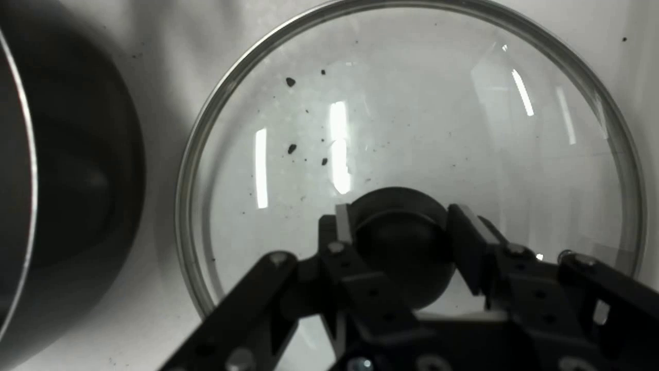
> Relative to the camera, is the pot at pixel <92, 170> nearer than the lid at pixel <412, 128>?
Yes
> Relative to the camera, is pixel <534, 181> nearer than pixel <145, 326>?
Yes
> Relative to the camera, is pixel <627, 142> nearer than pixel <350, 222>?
No
